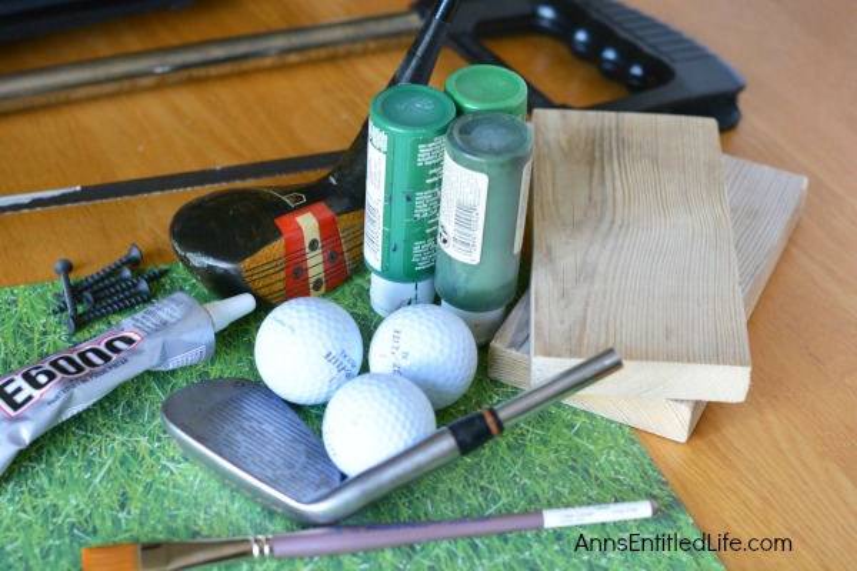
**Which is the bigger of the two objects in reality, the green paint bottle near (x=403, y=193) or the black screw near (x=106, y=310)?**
the green paint bottle

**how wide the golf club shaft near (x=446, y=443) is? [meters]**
around 0.013 m

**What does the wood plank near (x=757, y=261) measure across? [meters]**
around 0.097 m

